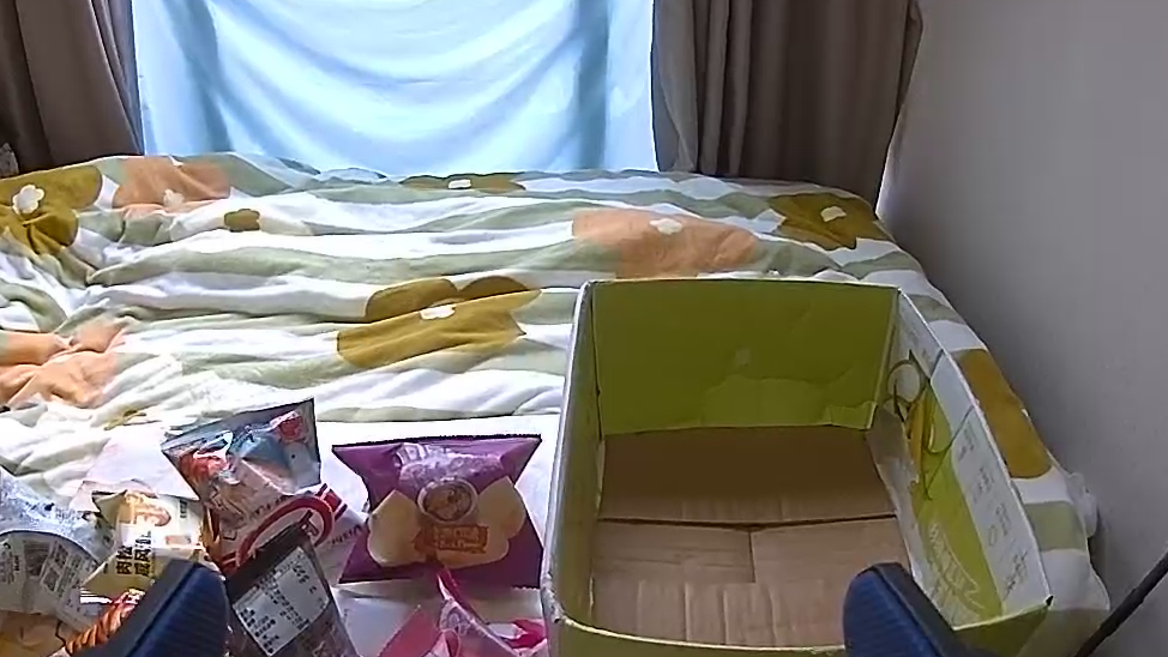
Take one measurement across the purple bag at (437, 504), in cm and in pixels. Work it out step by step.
Physical size ≈ 7.7 cm
Edge pixels: (436, 437), (439, 564)
Apparent size = √((439 - 436)² + (564 - 437)²) = 127 px
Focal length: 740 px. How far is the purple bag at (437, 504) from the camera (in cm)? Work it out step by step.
Depth = focal length × physical size / apparent size = 740 × 7.7 / 127 = 44.9 cm
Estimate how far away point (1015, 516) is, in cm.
31.2
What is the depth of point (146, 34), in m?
1.431
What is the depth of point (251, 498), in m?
0.434
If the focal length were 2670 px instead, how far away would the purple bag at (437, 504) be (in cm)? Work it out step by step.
Depth = focal length × physical size / apparent size = 2670 × 7.7 / 127 = 161.9 cm
